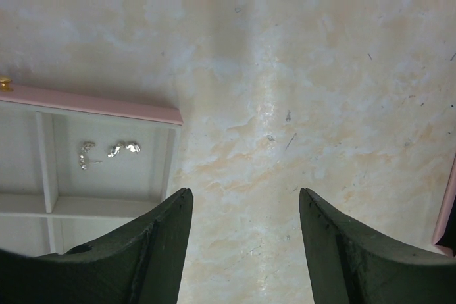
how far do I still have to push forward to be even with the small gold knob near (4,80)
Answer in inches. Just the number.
2.6
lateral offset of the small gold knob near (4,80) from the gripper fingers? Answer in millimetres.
147 to the left
